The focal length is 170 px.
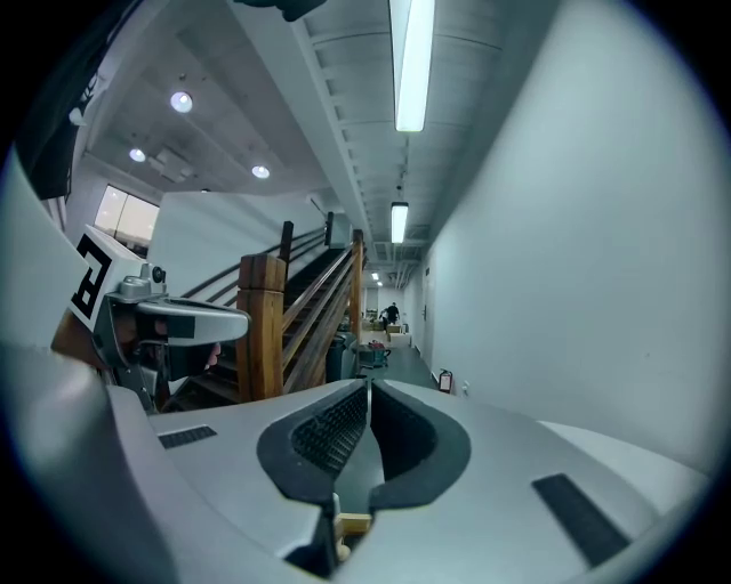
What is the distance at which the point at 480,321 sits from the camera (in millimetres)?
1215

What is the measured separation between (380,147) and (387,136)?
0.522 ft

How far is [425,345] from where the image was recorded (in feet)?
11.06

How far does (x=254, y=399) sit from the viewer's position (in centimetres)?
63.6

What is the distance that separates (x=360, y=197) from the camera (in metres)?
2.17

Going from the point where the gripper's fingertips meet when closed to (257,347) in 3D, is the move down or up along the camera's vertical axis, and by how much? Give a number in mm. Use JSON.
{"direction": "down", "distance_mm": 168}

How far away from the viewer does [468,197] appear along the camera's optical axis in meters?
1.35

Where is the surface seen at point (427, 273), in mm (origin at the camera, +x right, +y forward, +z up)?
(1124, 3335, 455)

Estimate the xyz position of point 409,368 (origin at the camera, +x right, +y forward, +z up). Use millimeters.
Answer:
(708, 3033, -1359)

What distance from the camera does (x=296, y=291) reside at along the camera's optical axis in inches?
109.97

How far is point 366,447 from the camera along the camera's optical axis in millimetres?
1138

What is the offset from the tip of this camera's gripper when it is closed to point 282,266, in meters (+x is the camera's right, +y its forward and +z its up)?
(-0.426, 0.679, 0.198)

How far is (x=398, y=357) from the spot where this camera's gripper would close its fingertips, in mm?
3911

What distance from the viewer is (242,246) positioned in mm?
2078

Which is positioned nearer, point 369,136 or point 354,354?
point 369,136

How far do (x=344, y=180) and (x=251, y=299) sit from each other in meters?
1.63

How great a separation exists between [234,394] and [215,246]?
167.9cm

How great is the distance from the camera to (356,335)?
2.75m

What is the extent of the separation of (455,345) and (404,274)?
3144 mm

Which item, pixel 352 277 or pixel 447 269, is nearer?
pixel 447 269

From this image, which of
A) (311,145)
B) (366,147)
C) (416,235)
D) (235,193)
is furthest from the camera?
(416,235)

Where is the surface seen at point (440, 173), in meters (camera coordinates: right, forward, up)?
(0.815, 1.716, 1.447)

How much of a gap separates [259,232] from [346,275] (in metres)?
1.62

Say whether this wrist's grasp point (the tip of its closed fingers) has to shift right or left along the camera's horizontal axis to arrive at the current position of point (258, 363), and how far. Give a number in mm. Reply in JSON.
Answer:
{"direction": "left", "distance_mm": 481}

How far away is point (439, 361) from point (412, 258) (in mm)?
2727

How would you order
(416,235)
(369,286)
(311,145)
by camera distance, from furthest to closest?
(369,286) > (416,235) > (311,145)
